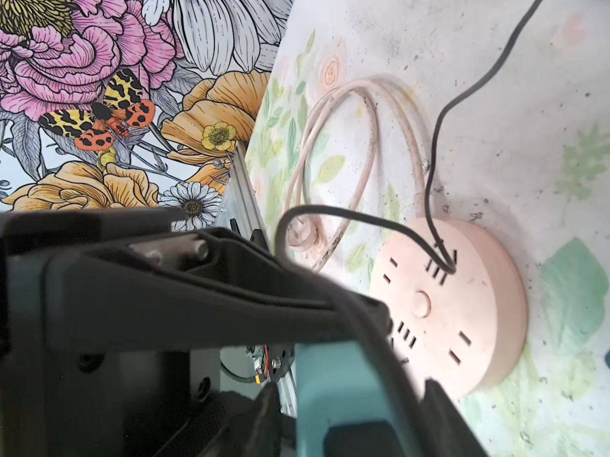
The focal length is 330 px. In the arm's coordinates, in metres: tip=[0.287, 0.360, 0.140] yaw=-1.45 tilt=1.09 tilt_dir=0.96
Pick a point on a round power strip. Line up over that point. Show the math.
Round power strip: pixel (460, 316)
Where the gripper would land: (561, 341)
Offset right in the image ≈ -0.037 m
Offset up in the image ≈ 0.009 m
Image right, in the arm's axes = (cos(yaw), sin(yaw)) = (cos(-1.45), sin(-1.45)) = (0.121, -0.993)
Image up, in the arm's axes = (-sin(yaw), cos(yaw)) = (0.993, 0.121)
Move = offset right · image right + offset up · image up = -0.037 · (0.121, -0.993) + 0.009 · (0.993, 0.121) = (0.004, 0.038) m
New position = tip + move = (0.287, 0.360) + (0.004, 0.038) = (0.291, 0.398) m
Distance to move = √(0.004² + 0.038²) = 0.038 m
Lined up before the move (within 0.02 m)? 0.038 ≥ 0.02, so no
